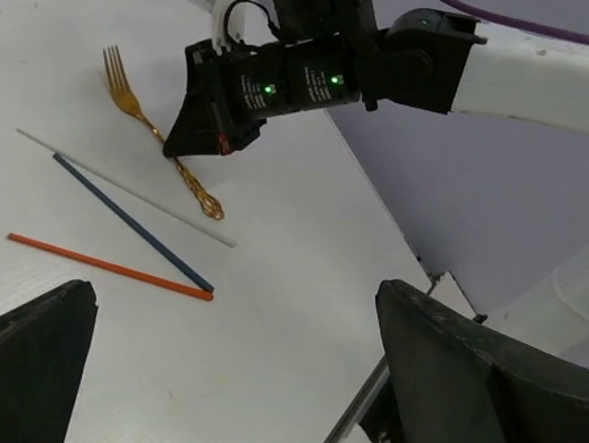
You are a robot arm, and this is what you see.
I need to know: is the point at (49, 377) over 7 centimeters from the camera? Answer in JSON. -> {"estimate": true}
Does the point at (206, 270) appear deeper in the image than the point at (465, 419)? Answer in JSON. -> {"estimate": true}
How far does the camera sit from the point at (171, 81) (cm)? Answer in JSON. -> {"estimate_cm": 58.1}
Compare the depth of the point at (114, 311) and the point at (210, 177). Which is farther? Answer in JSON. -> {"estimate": "point at (210, 177)"}
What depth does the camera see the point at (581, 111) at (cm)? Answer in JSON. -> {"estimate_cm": 38.6}
